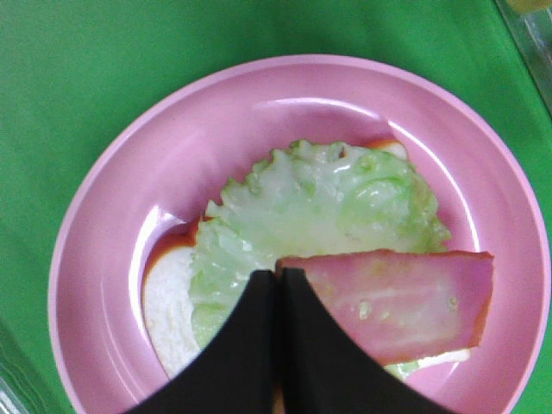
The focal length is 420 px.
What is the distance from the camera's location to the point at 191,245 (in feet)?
0.590

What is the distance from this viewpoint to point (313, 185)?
6.89 inches

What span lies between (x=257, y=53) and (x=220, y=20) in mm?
22

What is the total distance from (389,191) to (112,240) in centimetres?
12.0

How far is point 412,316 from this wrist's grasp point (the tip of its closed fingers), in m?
0.053

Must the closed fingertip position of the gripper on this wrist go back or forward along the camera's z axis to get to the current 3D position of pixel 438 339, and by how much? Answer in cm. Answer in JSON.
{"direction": "forward", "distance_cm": 2.5}

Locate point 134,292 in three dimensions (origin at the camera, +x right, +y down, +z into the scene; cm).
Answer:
(-6.4, 4.8, 19.5)

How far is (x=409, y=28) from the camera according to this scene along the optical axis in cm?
19.9

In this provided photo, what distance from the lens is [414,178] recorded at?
18.1 centimetres

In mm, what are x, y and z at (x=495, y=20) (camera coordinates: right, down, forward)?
(104, -79, 202)

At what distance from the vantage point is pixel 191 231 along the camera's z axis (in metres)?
0.186

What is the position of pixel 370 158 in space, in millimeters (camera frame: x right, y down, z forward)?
(40, -13, 177)

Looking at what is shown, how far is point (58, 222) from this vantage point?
196mm

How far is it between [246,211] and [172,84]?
0.069 meters

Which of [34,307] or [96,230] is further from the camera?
[34,307]

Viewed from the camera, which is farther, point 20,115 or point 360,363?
point 20,115

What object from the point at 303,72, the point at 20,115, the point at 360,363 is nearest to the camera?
the point at 360,363

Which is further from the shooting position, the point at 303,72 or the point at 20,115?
the point at 20,115

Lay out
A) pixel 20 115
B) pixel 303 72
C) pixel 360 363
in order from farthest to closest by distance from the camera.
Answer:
pixel 20 115
pixel 303 72
pixel 360 363

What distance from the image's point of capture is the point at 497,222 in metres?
0.193

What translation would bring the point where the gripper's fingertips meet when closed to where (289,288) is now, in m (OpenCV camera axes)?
(0.004, -0.008, -0.018)

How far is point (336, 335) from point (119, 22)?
16.7 cm

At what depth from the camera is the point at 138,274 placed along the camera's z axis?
0.193 m

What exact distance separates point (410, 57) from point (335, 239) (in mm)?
94

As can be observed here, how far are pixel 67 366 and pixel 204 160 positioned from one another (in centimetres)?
10.0

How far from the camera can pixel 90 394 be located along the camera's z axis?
179mm

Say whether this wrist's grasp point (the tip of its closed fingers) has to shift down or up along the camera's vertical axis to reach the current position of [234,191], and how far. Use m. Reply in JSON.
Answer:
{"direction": "up", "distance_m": 0.030}
